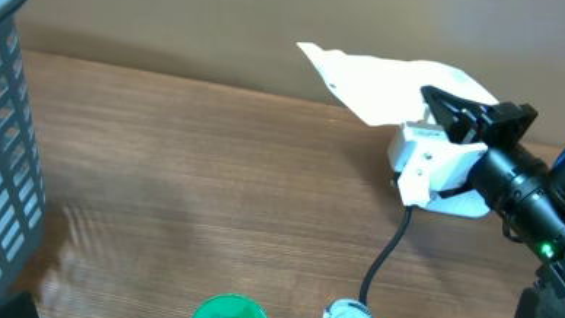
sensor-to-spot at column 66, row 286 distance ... 46.5 centimetres
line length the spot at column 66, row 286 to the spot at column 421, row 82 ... 40.9 centimetres
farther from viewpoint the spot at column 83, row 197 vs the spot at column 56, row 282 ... the spot at column 83, row 197
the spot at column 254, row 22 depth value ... 62.5 centimetres
